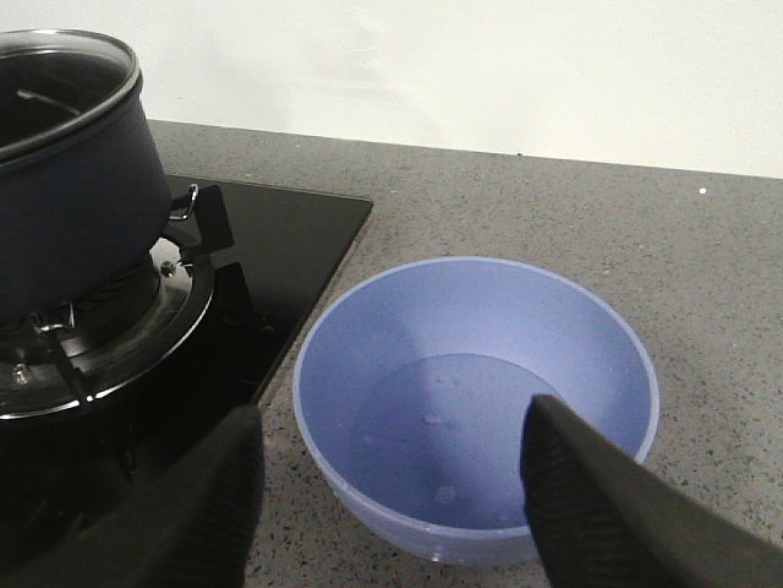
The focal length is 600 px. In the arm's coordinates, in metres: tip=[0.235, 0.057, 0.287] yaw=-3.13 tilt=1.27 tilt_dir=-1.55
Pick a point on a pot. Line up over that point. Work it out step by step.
Pot: pixel (86, 199)
Spot straight below the gripper: below the image
Offset right in the image: about -0.144 m
Offset up in the image: about 0.178 m
Image right, in the arm's axes = (cos(yaw), sin(yaw)) = (cos(-3.13), sin(-3.13)) = (-1.000, -0.012)
Image up, in the arm's axes = (-sin(yaw), cos(yaw)) = (0.012, -1.000)
Move = offset right * image right + offset up * image up = -0.144 * (-1.000, -0.012) + 0.178 * (0.012, -1.000) = (0.146, -0.176) m
New position = tip + move = (0.235, 0.057) + (0.146, -0.176) = (0.381, -0.119) m
Length of the move = sqrt(0.146^2 + (-0.176)^2) = 0.229 m
Already lined up (within 0.02 m)? 0.229 >= 0.02, so no
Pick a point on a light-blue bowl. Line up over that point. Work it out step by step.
Light-blue bowl: pixel (420, 373)
Spot straight below the gripper: below the image
Offset right in the image: about 0.006 m
Offset up in the image: about 0.149 m
Image right, in the arm's axes = (cos(yaw), sin(yaw)) = (cos(-3.13), sin(-3.13)) = (-1.000, -0.012)
Image up, in the arm's axes = (-sin(yaw), cos(yaw)) = (0.012, -1.000)
Move = offset right * image right + offset up * image up = 0.006 * (-1.000, -0.012) + 0.149 * (0.012, -1.000) = (-0.004, -0.149) m
New position = tip + move = (0.235, 0.057) + (-0.004, -0.149) = (0.231, -0.092) m
Length of the move = sqrt((-0.004)^2 + (-0.149)^2) = 0.149 m
Already lined up (within 0.02 m)? 0.149 >= 0.02, so no
